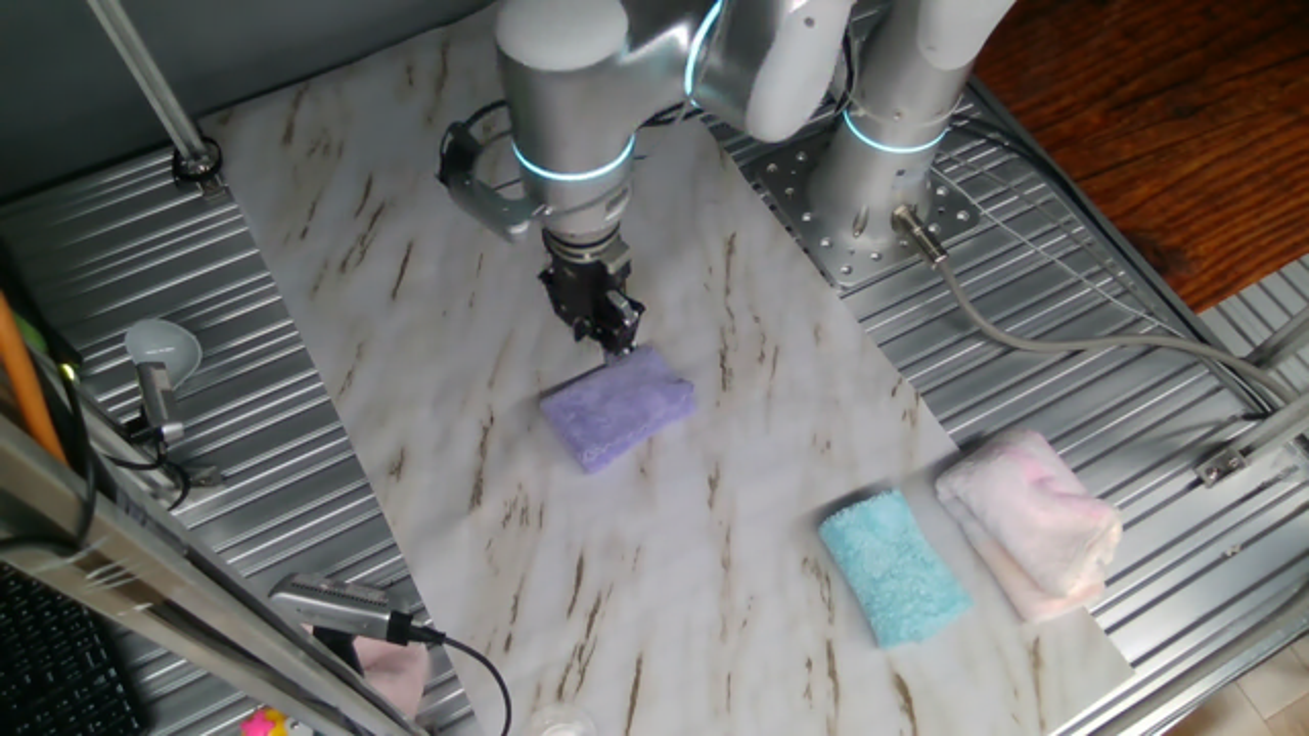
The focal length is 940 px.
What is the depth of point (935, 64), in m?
0.964
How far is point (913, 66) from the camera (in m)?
0.973
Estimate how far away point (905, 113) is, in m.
1.030
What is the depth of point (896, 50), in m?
0.972
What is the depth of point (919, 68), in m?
0.972
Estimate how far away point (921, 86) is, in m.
0.993
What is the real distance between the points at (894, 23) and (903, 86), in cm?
7.0
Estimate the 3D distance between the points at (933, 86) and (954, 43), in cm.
6.2
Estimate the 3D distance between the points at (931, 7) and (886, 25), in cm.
8.9
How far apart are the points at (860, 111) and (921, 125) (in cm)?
7.1
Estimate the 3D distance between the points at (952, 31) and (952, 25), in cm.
1.0
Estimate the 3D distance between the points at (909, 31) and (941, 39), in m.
0.035
